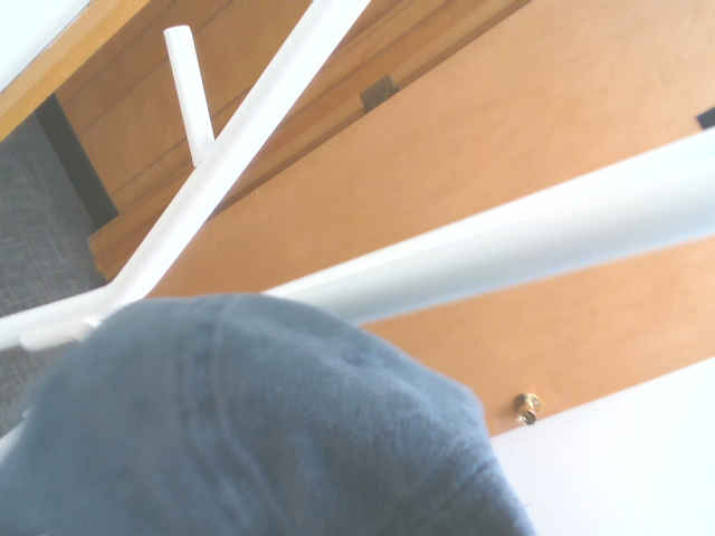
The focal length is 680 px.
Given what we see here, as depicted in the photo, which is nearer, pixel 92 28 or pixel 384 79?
pixel 92 28

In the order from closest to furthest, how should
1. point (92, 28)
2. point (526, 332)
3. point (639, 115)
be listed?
point (92, 28) < point (639, 115) < point (526, 332)

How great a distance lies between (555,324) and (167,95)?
1174 millimetres

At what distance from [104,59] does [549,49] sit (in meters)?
1.191

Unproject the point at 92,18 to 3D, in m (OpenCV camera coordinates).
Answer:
(-0.274, -0.251, 0.703)

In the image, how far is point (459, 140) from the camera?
153.2 cm

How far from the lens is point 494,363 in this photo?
1.782m

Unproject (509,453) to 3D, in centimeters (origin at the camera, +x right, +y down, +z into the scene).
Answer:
(41.2, 52.2, 185.8)

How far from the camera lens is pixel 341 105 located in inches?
64.19

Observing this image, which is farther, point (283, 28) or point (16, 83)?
point (283, 28)

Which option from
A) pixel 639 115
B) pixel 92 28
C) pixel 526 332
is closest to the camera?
pixel 92 28

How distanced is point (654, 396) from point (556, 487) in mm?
361

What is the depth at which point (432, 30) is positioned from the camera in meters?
1.509

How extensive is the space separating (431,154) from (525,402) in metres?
0.701

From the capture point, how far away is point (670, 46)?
1.345 m

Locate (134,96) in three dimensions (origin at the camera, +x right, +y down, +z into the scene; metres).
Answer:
(-0.612, -0.454, 1.863)

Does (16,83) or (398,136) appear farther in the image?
(398,136)

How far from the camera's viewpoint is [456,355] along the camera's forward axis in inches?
71.32

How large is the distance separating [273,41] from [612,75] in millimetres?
798

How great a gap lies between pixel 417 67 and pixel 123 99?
85.4cm

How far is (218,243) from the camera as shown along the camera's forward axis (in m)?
1.821

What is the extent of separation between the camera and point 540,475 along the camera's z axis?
182.8 cm

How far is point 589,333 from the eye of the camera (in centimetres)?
167.0
